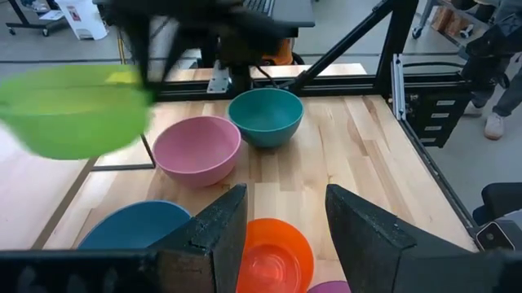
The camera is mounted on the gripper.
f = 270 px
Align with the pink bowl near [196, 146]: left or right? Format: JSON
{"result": "left"}

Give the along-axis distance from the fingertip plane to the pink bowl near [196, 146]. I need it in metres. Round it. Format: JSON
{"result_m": 0.38}

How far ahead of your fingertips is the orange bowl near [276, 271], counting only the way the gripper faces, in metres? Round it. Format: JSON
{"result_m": 0.18}

